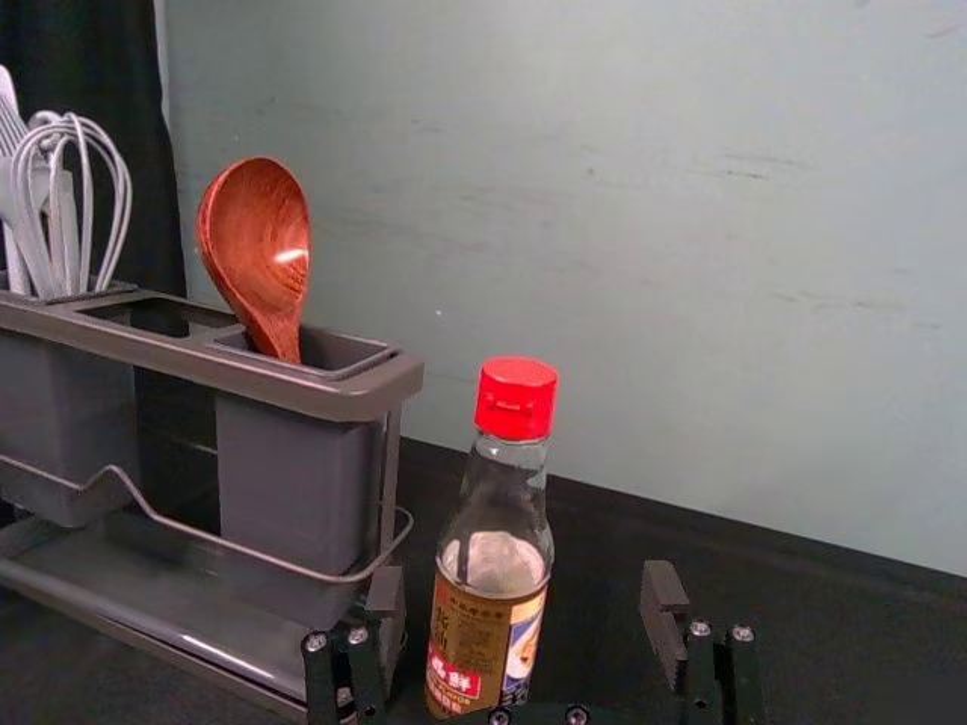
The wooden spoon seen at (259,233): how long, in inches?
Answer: It measures roughly 2.9 in.
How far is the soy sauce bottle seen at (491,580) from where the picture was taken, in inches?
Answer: 8.9 in or so.
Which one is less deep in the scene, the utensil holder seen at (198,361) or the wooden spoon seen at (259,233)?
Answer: The closer one is the utensil holder.
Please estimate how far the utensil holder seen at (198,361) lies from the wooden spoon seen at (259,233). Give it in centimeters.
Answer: 6.8 cm
